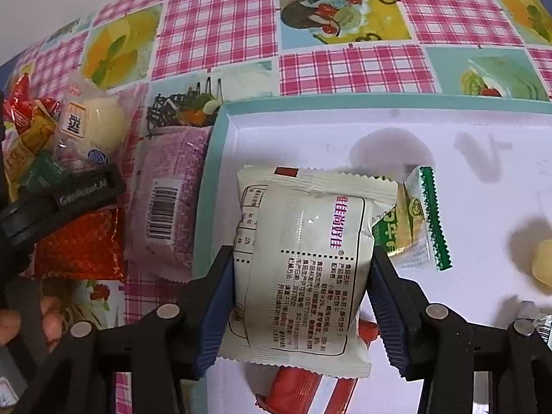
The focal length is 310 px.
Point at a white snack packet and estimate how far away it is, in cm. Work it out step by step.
Pixel: (303, 265)
Edge pixels: (233, 262), (367, 279)
Size in pixels = √((367 - 233)² + (279 - 262)²) = 135 px
True size ≈ 4.9 cm
Depth = focal length × true size / size in pixels = 310 × 4.9 / 135 = 11.3 cm
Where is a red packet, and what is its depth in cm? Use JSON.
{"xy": [313, 399], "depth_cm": 12.5}
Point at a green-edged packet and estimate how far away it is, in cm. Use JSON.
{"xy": [418, 225], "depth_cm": 15.5}
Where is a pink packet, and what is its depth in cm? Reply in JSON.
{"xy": [169, 200], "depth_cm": 16.7}
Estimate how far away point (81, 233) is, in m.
0.190
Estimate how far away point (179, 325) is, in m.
0.071
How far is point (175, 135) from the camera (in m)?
0.186
